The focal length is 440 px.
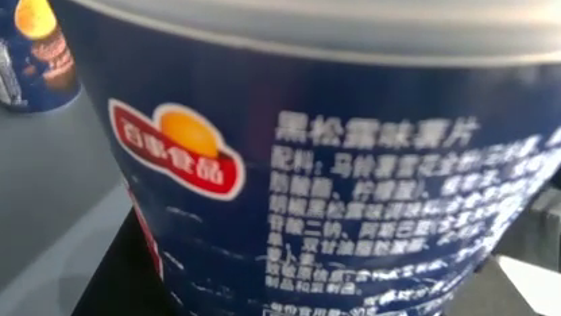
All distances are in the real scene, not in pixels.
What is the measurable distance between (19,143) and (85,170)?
0.187 feet

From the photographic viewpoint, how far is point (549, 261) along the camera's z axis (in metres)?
0.455

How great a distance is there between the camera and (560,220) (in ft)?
1.618

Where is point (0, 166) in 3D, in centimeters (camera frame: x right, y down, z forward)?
(-19.1, 0.6, 28.6)

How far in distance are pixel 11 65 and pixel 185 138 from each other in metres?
0.323

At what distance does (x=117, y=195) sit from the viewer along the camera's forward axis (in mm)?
289

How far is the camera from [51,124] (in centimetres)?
32.5

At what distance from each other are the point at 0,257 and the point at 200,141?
25.5 cm

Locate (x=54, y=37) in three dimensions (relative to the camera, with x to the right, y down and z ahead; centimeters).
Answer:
(-16.2, -8.6, 30.3)

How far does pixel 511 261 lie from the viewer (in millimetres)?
448

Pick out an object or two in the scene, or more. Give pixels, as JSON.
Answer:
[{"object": "held can", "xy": [358, 181]}]

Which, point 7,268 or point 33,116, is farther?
point 33,116

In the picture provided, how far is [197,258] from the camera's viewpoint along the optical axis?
0.058m

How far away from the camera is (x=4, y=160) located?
291 millimetres

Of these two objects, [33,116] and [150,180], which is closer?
[150,180]

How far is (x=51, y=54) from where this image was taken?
1.018 feet

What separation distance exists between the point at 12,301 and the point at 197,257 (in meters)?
0.221

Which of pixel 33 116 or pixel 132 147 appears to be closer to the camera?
pixel 132 147
